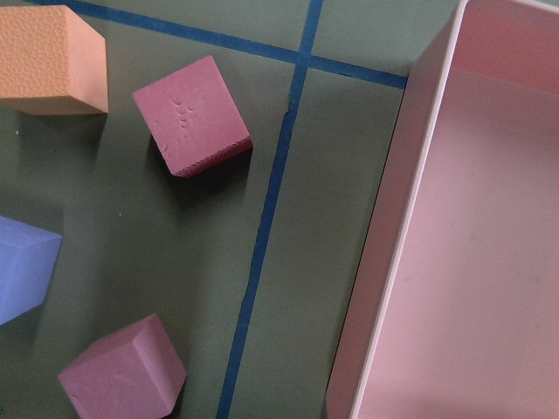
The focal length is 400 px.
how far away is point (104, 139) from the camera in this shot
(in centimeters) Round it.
33

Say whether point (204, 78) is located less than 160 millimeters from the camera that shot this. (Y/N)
N.

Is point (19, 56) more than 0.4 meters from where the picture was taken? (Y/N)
N.

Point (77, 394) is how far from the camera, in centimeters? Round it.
29

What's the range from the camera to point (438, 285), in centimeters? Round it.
34

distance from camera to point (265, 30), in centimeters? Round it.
33

